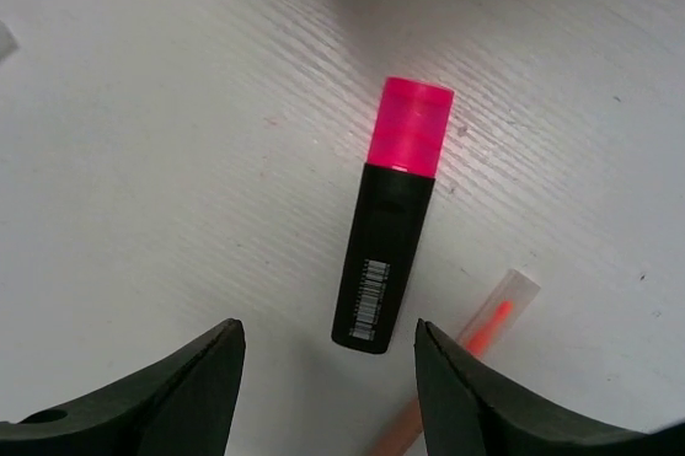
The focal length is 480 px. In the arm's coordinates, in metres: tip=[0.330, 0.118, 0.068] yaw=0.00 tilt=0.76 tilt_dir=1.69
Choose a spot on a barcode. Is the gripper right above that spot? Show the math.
Barcode: pixel (376, 272)
Where the gripper would land: (345, 306)
Offset right in the picture ~ 0.013 m
Offset up in the picture ~ 0.014 m
Picture right, in the arm's axes = (cos(yaw), sin(yaw)) = (cos(0.00), sin(0.00)) = (1.000, 0.000)
Picture up, in the arm's axes = (-sin(yaw), cos(yaw)) = (0.000, 1.000)
Move = offset right * picture right + offset up * picture up = 0.013 * (1.000, 0.000) + 0.014 * (0.000, 1.000) = (0.013, 0.014) m
Goal = tip + move = (0.330, 0.118) + (0.013, 0.014) = (0.343, 0.132) m
Distance to move = sqrt(0.013**2 + 0.014**2) = 0.019 m
Lined up (within 0.02 m)? 0.019 < 0.02, so yes
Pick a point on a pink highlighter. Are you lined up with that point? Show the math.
Pink highlighter: pixel (399, 176)
Where the gripper would land: (345, 306)
Offset right in the picture ~ 0.021 m
Offset up in the picture ~ 0.050 m
Picture right, in the arm's axes = (cos(yaw), sin(yaw)) = (cos(0.00), sin(0.00)) = (1.000, 0.000)
Picture up, in the arm's axes = (-sin(yaw), cos(yaw)) = (0.000, 1.000)
Move = offset right * picture right + offset up * picture up = 0.021 * (1.000, 0.000) + 0.050 * (0.000, 1.000) = (0.021, 0.050) m
Goal = tip + move = (0.330, 0.118) + (0.021, 0.050) = (0.351, 0.168) m
Distance to move = sqrt(0.021**2 + 0.050**2) = 0.054 m
Lined up (within 0.02 m)? 0.054 >= 0.02, so no
